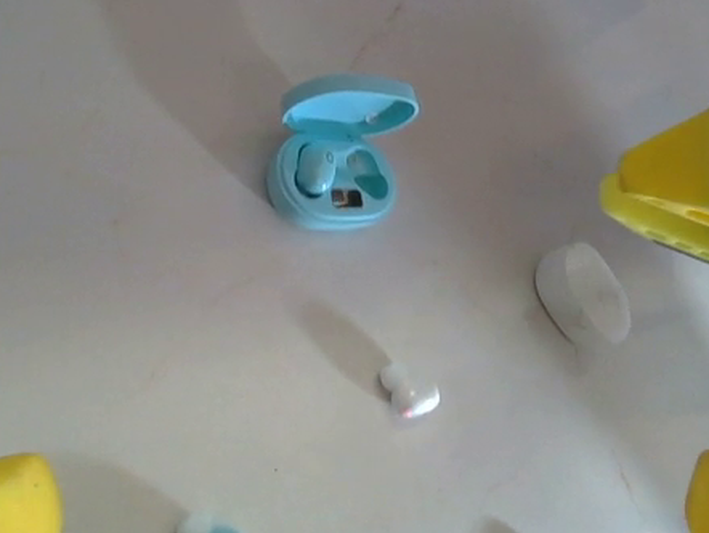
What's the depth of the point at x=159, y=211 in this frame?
233 millimeters
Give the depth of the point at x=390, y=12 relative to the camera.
337 millimeters
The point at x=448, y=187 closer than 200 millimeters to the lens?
No
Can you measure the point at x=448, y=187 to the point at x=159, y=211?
153 millimeters
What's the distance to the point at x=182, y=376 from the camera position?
222 millimeters
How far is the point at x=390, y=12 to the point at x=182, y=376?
225 millimeters
